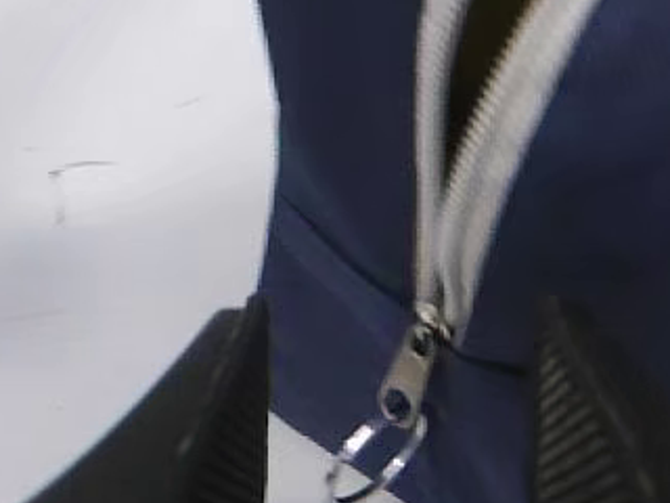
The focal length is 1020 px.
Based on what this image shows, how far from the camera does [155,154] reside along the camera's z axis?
36.6cm

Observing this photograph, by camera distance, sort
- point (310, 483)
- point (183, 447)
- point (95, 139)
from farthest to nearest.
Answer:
point (95, 139)
point (310, 483)
point (183, 447)

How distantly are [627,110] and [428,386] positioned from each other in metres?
0.094

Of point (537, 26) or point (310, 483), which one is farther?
point (310, 483)

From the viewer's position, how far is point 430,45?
159mm

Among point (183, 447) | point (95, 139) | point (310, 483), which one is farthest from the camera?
point (95, 139)

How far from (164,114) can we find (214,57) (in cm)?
3.7

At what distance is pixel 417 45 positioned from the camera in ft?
0.535

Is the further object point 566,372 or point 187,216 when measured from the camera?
point 187,216

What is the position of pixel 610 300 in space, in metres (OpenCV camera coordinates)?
(0.046, 0.008, 0.171)

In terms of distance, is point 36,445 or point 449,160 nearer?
point 449,160

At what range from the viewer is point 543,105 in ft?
0.481

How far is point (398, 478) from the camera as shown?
270 mm

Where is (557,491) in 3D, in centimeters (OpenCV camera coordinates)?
(2.3, 2.4, 10.6)

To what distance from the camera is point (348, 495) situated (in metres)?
0.279

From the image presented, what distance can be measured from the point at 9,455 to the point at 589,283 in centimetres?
18.5

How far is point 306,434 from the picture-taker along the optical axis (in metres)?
0.294

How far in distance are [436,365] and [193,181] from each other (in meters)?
0.167

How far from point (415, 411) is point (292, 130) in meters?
0.068

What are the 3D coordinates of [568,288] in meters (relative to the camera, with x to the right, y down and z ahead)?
(0.039, 0.006, 0.171)

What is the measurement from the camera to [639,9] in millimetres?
143

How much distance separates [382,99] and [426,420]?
0.087 m

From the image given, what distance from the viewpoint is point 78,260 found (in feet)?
1.098
